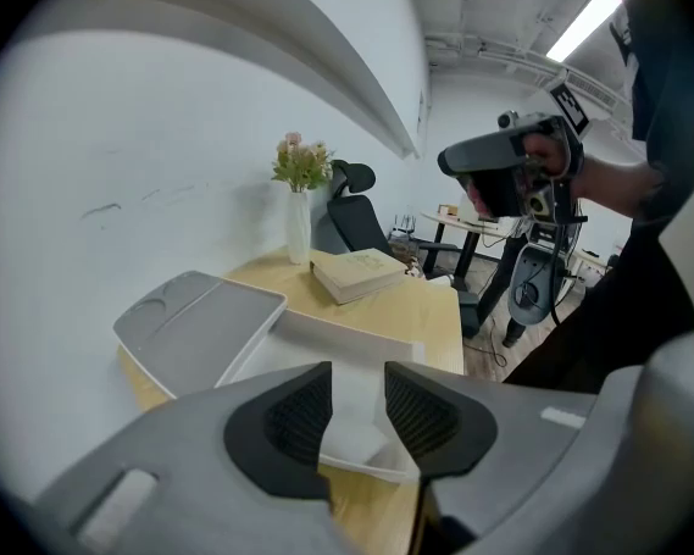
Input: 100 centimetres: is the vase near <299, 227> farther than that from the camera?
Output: no
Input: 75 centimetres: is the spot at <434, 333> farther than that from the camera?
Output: no
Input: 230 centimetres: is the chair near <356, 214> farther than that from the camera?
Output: no
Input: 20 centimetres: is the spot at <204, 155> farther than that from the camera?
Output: yes
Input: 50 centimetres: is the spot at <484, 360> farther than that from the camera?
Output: yes
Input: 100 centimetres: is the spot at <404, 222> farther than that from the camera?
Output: yes
